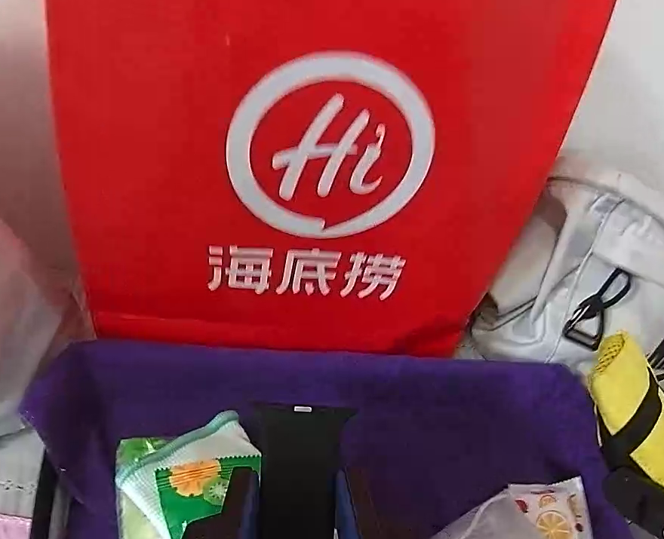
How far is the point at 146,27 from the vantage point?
139 millimetres

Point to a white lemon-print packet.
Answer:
(545,519)

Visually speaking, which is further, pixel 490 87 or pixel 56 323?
pixel 56 323

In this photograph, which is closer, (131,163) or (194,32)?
(194,32)

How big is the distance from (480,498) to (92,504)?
21.7 centimetres

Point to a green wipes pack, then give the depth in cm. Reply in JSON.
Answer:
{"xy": [167, 489], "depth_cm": 16.3}

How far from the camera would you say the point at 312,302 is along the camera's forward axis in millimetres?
239

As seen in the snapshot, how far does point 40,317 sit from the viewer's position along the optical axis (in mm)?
213

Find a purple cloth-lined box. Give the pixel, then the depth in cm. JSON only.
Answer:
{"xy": [454, 414], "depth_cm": 28.1}

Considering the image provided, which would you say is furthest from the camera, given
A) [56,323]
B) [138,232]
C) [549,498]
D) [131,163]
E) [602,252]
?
[602,252]

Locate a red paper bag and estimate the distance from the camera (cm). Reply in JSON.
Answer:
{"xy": [303, 142], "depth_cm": 18.1}

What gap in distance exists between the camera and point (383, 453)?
0.251m

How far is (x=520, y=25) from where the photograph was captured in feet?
0.522

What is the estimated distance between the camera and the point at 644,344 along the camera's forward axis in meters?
0.292

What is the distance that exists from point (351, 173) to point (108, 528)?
19.7cm

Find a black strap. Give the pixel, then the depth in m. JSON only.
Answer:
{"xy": [634, 427], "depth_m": 0.144}

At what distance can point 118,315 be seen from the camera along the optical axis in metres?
0.227

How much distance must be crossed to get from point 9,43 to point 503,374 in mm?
373

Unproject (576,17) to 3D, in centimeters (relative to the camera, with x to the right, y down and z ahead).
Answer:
(10.4, -11.4, 15.9)

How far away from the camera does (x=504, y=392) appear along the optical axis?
287 mm

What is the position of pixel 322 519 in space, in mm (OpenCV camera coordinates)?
(-2, 64, 107)

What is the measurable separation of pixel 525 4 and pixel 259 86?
0.111 m
